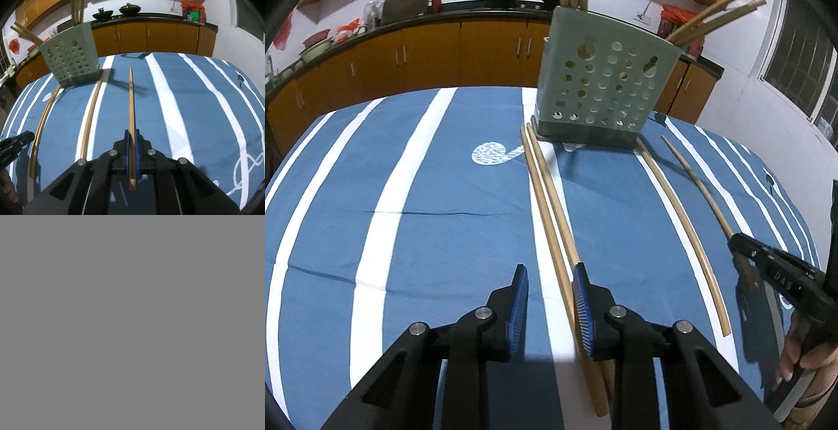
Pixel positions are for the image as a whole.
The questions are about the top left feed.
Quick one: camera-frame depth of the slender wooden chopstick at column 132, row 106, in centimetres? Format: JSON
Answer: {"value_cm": 16.3}
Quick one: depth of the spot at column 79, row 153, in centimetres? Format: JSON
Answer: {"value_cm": 12.1}
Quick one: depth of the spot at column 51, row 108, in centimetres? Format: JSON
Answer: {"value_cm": 18.9}
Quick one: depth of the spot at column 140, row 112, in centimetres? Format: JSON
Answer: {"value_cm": 15.9}
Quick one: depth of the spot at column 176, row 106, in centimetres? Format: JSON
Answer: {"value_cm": 16.0}
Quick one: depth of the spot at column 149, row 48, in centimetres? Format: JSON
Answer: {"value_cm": 120.5}
